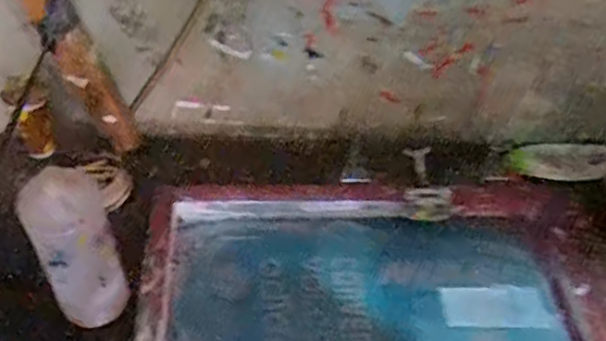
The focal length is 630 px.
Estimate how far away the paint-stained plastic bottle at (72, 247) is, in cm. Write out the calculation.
Endpoints: (44, 167), (113, 320)
Actual size ≈ 18.5 cm
Apparent size = sqrt((113 - 44)^2 + (320 - 167)^2) = 168 px
Depth = focal length * actual size / apparent size = 630 * 18.5 / 168 = 69.4 cm
